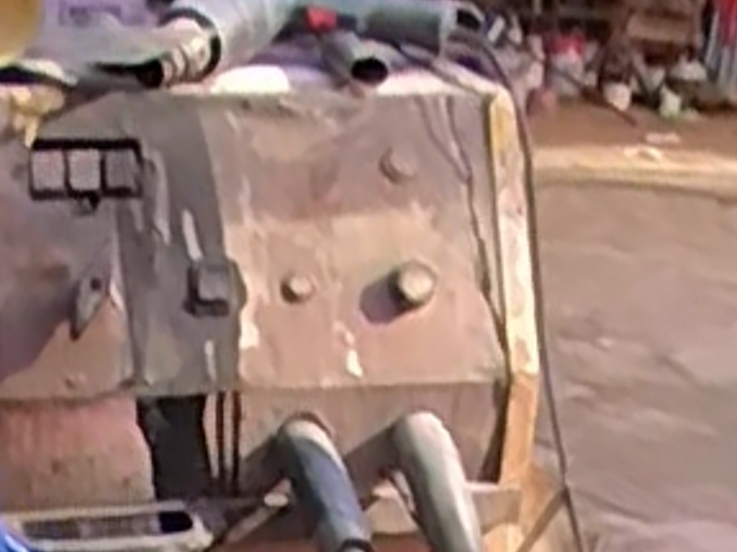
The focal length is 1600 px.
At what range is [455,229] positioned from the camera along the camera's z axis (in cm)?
106.4

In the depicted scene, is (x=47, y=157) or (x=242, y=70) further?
(x=242, y=70)

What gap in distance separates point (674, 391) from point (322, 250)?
6.543 feet

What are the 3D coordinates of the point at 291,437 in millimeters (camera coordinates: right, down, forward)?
(-49, 103, 1017)

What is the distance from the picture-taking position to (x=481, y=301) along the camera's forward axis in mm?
1043

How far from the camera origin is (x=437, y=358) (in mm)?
1052

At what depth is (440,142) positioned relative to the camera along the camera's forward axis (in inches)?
42.33

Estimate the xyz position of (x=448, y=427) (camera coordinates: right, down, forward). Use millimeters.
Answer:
(53, 100, 1059)

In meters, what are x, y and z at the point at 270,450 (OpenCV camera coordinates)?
(-0.063, 0.113, 1.036)

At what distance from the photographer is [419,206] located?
1063mm

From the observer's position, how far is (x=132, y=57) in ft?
3.434

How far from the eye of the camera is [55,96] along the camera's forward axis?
1014 mm

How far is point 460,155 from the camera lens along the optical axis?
3.518 ft

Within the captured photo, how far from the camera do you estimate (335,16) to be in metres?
1.152

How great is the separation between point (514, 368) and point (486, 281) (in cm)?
6.3

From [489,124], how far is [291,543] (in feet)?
1.011

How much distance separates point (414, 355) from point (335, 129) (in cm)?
15.8

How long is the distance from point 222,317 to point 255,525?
0.464ft

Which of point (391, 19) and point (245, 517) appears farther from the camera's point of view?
point (391, 19)

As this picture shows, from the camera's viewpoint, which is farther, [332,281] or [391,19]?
[391,19]

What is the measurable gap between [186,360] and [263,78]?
217 mm
